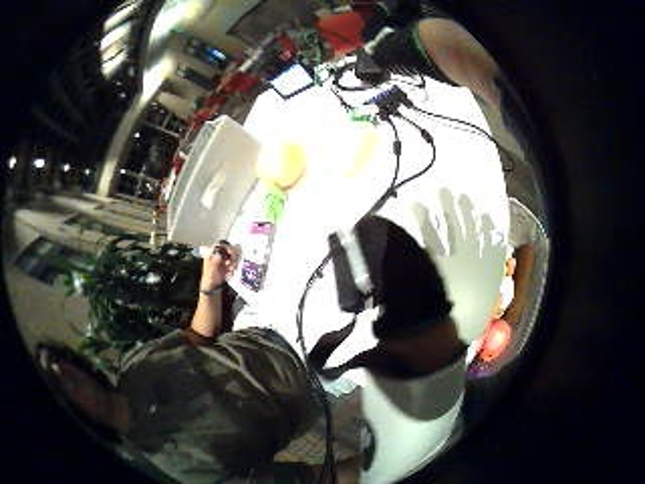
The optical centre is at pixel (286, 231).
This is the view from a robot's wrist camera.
I'd like the distance from the camera to pixel (420,174). I need it in inches. No need to be exact. Digits only.
Answer:
6
